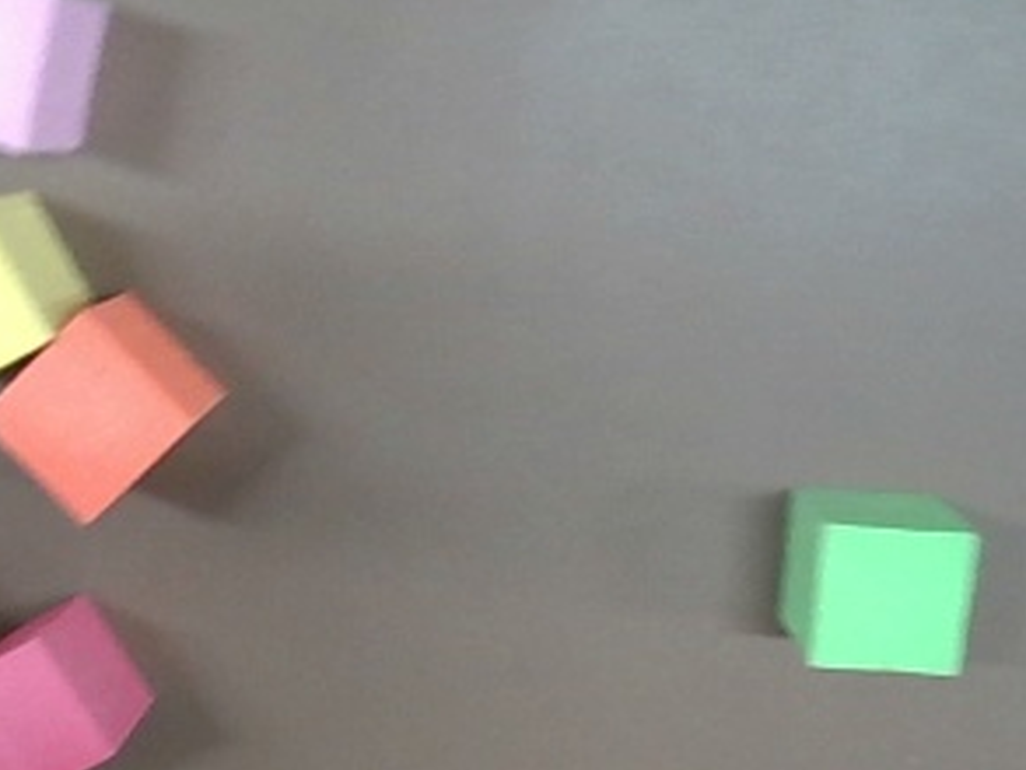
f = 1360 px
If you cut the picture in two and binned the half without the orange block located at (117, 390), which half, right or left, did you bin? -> Right
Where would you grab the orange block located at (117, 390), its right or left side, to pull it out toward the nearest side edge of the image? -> Left
